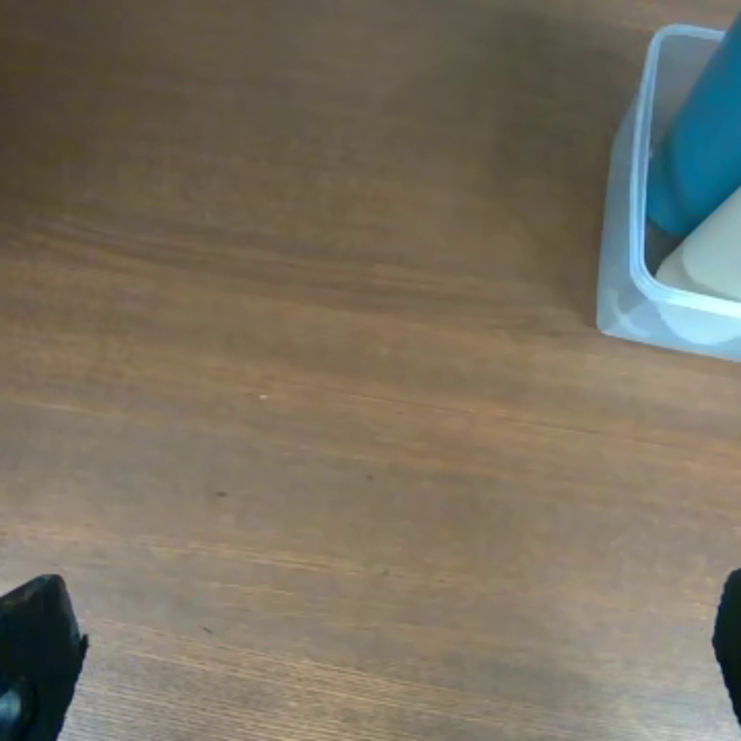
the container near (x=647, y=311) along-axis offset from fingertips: 29.3 cm
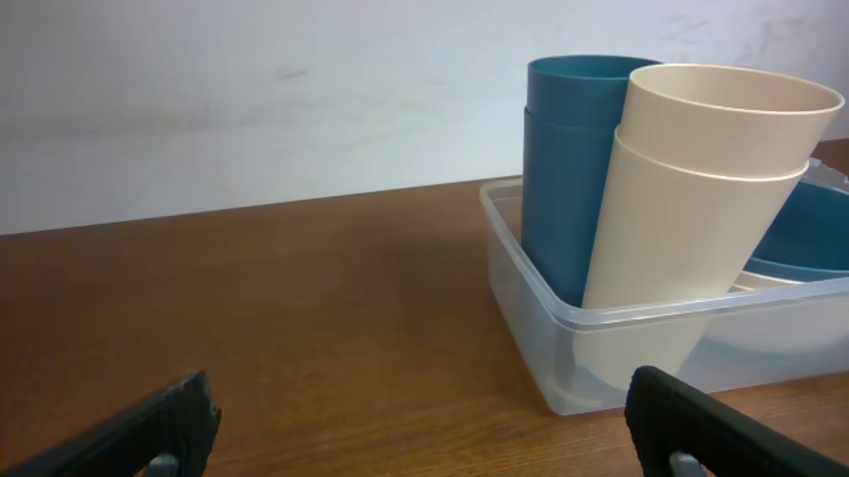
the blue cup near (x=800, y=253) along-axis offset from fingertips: 25.0 cm
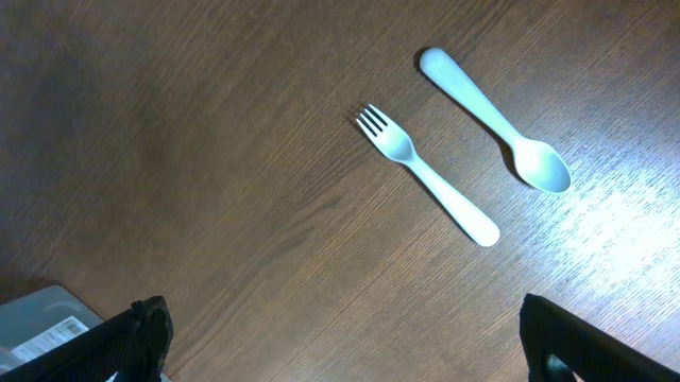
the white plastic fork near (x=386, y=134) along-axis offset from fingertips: 21.3 cm
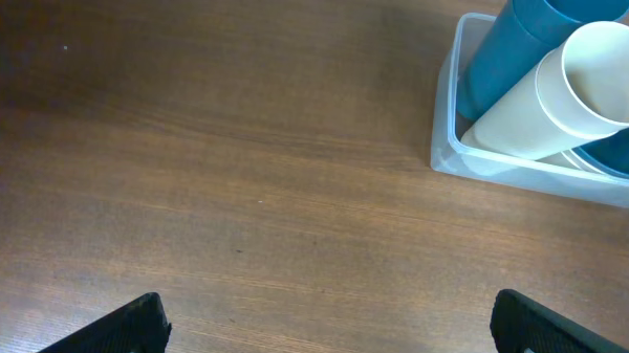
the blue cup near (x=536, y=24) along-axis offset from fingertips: 26.4 cm
